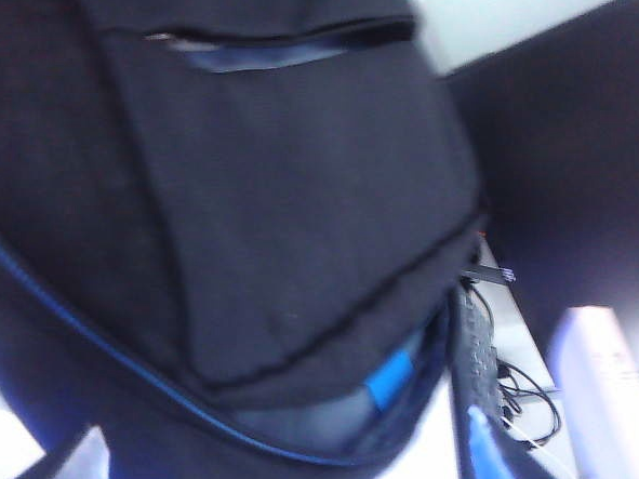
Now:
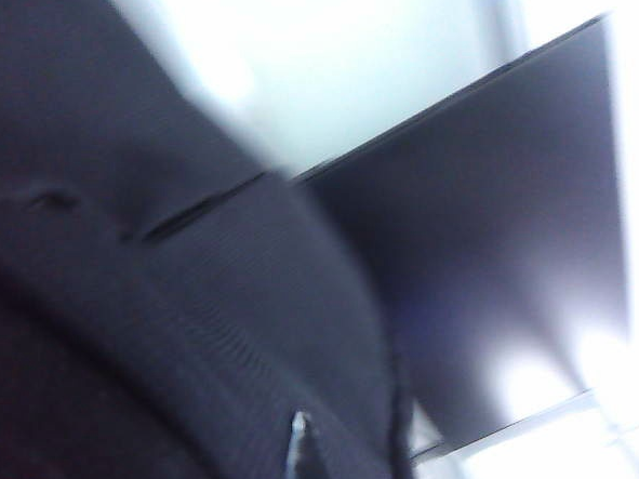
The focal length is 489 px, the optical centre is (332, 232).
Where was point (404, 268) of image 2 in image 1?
[554, 196]
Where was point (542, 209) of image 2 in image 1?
out of view
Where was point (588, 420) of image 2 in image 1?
out of view
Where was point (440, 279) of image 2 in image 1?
[590, 214]
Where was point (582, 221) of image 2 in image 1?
out of view
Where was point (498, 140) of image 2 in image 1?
out of view
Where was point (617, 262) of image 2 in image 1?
out of view
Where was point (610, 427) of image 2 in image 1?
out of view
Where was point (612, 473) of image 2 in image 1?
out of view
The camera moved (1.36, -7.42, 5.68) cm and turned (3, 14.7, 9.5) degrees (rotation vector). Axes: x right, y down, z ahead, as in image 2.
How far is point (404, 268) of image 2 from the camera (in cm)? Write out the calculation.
Match in image 1: (554, 196)
Lens distortion: small
Without the rotation = (554, 196) rotated by (-3, -14.7, -9.5) degrees = (410, 200)
Shift in y = 200 - 268 = -68 px
Pixels from centre = 200 - 232 = -32 px
Depth = (focal length × move down - pixels from centre × move ahead) / shift = (489 × (-7.42) - (-32) × 5.68) / (-68) = (-3628.38 - (-181.76)) / (-68) = -3446.62 / (-68) = 50.7 cm
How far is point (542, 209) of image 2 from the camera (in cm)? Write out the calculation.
Match in image 1: out of view, so can't triangulate
Depth ≈ 47.4 cm
